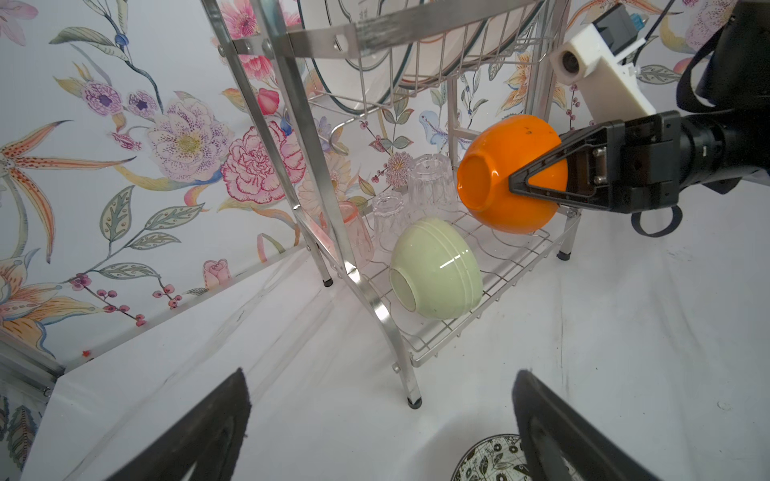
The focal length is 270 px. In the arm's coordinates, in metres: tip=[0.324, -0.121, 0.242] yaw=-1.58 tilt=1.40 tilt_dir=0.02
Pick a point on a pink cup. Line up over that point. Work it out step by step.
Pink cup: at (360, 237)
Spot straight below the gripper: below the picture
Error right in the picture: about -0.051 m
Error up in the picture: about 0.277 m
Picture right, in the arm's axes = (cos(yaw), sin(yaw)) = (cos(-1.58), sin(-1.58)) = (-0.009, -1.000)
Picture up, in the arm's axes = (-sin(yaw), cos(yaw)) = (1.000, -0.009)
Move = error right * picture right + error up * picture up = -0.051 * (-0.009, -1.000) + 0.277 * (1.000, -0.009) = (0.277, 0.049) m
New position = tip + move = (0.324, -0.121) + (0.277, 0.049) = (0.601, -0.072) m
Length of the move = sqrt(0.277^2 + 0.049^2) = 0.281 m
Lined up before moving (within 0.02 m)? 0.281 >= 0.02, so no
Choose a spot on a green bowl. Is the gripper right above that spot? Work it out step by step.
Green bowl: at (437, 271)
Spot straight below the gripper: below the picture
Error right in the picture: about 0.044 m
Error up in the picture: about 0.150 m
Picture right, in the arm's axes = (cos(yaw), sin(yaw)) = (cos(-1.58), sin(-1.58)) = (-0.009, -1.000)
Picture up, in the arm's axes = (-sin(yaw), cos(yaw)) = (1.000, -0.009)
Move = error right * picture right + error up * picture up = 0.044 * (-0.009, -1.000) + 0.150 * (1.000, -0.009) = (0.150, -0.045) m
New position = tip + move = (0.324, -0.121) + (0.150, -0.045) = (0.474, -0.166) m
Length of the move = sqrt(0.150^2 + (-0.045)^2) = 0.157 m
Lined up (within 0.02 m)? 0.157 >= 0.02, so no
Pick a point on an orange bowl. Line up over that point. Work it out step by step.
Orange bowl: at (499, 166)
Spot straight below the gripper: below the picture
Error right in the picture: about 0.111 m
Error up in the picture: about 0.190 m
Picture right, in the arm's axes = (cos(yaw), sin(yaw)) = (cos(-1.58), sin(-1.58)) = (-0.009, -1.000)
Picture up, in the arm's axes = (-sin(yaw), cos(yaw)) = (1.000, -0.009)
Move = error right * picture right + error up * picture up = 0.111 * (-0.009, -1.000) + 0.190 * (1.000, -0.009) = (0.189, -0.113) m
New position = tip + move = (0.324, -0.121) + (0.189, -0.113) = (0.513, -0.234) m
Length of the move = sqrt(0.189^2 + (-0.113)^2) = 0.220 m
Lined up before moving (within 0.02 m)? 0.220 >= 0.02, so no
